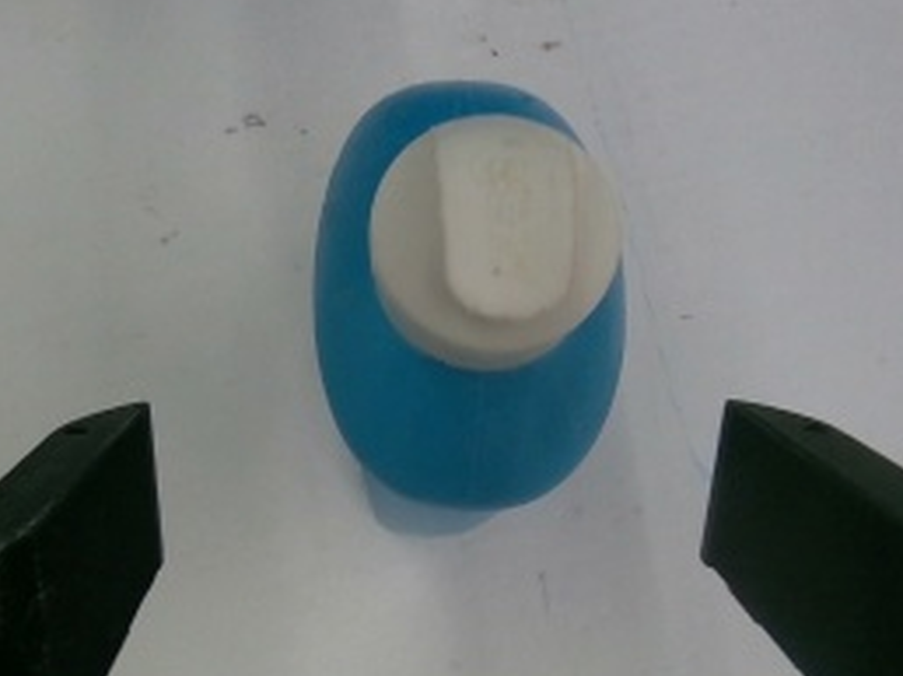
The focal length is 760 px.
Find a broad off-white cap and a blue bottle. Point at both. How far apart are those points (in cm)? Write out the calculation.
Broad off-white cap: at (495, 222), depth ≈ 9.0 cm
Blue bottle: at (470, 355), depth ≈ 9.9 cm
Difference in the image plane ≈ 1.5 cm
Depth difference = 9.9 - 9.0 = 0.9 cm
Total distance = √(difference in the image plane² + depth difference²) = √(1.5² + 0.9²) = 1.7 cm
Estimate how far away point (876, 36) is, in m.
0.304
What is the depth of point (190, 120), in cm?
30.4
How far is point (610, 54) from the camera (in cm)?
30.5
